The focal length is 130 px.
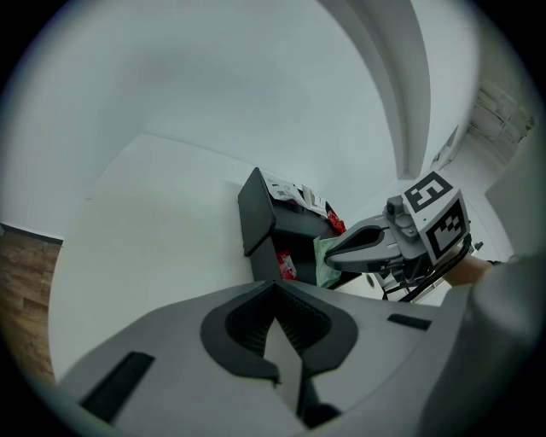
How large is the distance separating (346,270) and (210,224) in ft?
0.728

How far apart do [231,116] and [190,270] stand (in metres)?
0.390

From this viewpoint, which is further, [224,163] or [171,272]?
[224,163]

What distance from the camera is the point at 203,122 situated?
0.282 m

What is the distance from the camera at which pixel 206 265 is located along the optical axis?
0.515ft

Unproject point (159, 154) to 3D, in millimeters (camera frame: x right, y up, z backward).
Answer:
(-258, 145, -219)

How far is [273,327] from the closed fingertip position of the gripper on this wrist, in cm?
10.3

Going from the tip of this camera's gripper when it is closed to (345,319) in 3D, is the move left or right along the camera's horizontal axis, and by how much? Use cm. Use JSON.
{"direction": "right", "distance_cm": 2.5}

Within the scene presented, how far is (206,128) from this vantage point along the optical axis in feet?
0.978

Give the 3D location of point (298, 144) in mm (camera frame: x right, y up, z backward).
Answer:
(95, 281, -447)

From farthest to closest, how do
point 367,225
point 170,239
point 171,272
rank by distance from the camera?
point 367,225 → point 170,239 → point 171,272

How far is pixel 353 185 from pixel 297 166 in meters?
0.540

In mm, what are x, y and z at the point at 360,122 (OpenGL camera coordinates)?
(391, 431, -432)

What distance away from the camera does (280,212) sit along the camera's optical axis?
0.643 feet

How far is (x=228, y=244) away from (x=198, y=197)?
0.107 meters

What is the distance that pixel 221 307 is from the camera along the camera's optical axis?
0.057m

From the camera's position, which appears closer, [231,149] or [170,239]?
[170,239]

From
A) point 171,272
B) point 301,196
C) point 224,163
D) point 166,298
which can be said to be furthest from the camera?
point 224,163

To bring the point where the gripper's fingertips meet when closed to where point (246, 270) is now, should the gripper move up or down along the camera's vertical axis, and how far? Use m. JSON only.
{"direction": "down", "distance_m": 0.026}

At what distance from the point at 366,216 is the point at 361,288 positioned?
1.422m

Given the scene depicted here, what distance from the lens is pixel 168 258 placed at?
0.131 m

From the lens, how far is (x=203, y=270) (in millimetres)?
149

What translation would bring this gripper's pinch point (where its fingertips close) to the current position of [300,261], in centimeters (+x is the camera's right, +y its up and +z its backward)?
(4.7, -3.3, -13.7)

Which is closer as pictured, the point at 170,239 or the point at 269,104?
the point at 170,239

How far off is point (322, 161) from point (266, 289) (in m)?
0.613

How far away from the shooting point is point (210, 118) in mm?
280

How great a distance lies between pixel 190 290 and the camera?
12.5cm
